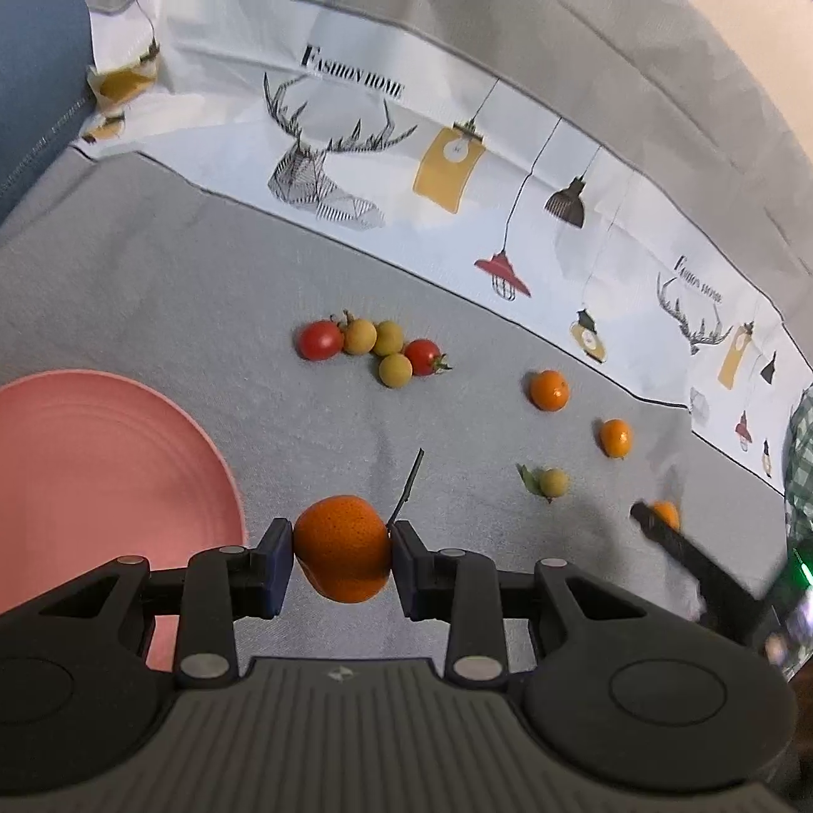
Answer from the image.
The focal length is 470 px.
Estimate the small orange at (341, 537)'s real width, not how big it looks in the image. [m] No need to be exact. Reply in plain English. Edge to edge, the small orange at (341, 537) spans 0.03 metres.
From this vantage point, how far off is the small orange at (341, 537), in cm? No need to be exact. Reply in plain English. The small orange at (341, 537) lies at roughly 13 centimetres from the camera.
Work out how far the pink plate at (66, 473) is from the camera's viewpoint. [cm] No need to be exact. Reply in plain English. The distance between the lens and the pink plate at (66, 473) is 24 centimetres.
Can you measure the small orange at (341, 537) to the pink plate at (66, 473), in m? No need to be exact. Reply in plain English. Measured in 3D, the distance from the small orange at (341, 537) to the pink plate at (66, 473) is 0.19 metres.
